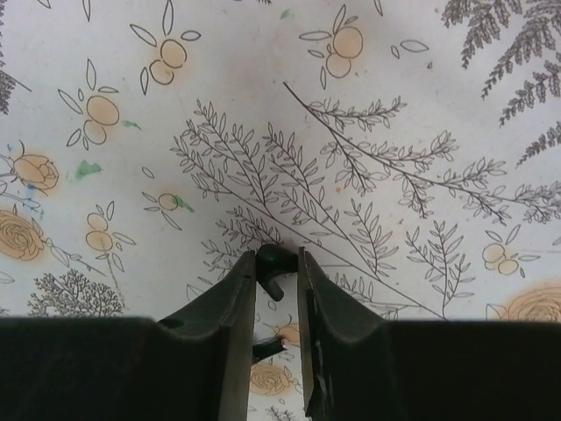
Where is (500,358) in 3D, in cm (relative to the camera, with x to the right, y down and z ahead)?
(2.1, 1.3, 3.2)

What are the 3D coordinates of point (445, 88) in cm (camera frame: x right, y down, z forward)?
(5.7, -4.4, 11.9)

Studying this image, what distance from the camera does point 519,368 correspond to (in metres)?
0.03

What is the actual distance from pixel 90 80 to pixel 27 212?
72mm

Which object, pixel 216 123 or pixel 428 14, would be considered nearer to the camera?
pixel 428 14

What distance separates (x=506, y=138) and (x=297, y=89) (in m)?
0.08

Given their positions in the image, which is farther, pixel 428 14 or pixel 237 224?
pixel 237 224

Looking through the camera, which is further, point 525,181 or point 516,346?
point 525,181

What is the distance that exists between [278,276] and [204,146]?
2.46 inches

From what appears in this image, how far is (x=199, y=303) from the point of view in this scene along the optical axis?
8.5 centimetres

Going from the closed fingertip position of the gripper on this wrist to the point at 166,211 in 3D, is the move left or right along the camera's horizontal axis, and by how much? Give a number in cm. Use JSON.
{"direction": "left", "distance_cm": 4.8}

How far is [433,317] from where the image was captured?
0.537 ft

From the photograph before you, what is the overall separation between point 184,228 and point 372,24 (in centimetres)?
10.8

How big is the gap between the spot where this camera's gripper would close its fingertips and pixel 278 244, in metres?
0.007

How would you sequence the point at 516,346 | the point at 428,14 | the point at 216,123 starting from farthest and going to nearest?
the point at 216,123, the point at 428,14, the point at 516,346

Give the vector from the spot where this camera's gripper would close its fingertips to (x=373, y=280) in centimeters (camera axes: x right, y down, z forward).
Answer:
(4.4, 1.1, 0.8)

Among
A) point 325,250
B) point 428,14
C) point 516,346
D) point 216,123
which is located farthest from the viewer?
point 325,250

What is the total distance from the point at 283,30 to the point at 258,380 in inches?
4.18

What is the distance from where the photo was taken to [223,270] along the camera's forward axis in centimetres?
16.1

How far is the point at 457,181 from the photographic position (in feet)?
0.44

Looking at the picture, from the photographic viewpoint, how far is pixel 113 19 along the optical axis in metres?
0.12

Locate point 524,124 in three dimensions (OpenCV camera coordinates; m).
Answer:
(0.087, -0.032, 0.122)

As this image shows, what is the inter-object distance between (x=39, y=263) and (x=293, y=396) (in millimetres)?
161

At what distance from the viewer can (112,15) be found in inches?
4.60

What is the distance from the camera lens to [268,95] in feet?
0.41

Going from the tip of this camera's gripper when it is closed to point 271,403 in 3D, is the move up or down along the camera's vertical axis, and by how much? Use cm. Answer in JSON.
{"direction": "down", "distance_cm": 9.0}

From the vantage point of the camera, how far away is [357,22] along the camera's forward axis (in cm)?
11.2
